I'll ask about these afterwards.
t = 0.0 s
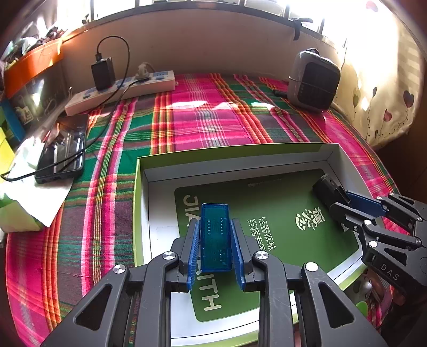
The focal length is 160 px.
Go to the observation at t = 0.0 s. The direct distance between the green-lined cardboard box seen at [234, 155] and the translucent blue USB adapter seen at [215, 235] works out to 7.7 centimeters.
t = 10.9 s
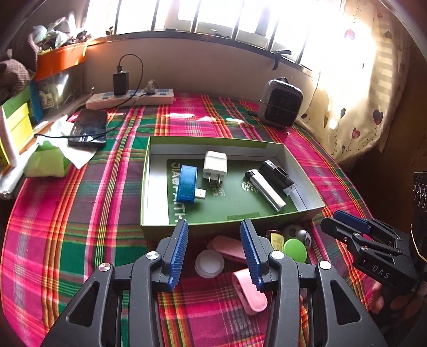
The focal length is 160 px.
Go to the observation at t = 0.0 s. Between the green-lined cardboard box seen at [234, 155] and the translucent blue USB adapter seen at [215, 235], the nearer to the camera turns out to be the translucent blue USB adapter.
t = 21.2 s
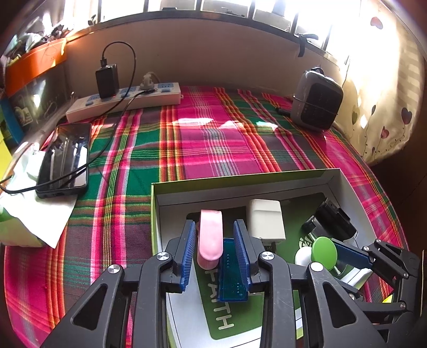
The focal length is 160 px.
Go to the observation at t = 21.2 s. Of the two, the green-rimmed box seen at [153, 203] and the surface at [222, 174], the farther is the surface at [222, 174].
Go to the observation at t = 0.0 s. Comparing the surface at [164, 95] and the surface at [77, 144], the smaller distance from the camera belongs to the surface at [77, 144].
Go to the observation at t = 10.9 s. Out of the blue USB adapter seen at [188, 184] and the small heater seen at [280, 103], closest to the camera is the blue USB adapter.
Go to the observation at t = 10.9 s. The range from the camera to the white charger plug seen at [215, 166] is 23.1 centimeters.
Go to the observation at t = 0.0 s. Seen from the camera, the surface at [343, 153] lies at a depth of 16.5 centimeters.
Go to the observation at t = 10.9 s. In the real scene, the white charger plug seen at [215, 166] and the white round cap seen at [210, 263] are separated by 13.3 centimeters, point to point.
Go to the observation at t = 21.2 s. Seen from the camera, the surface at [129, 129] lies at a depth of 23.1 centimeters.
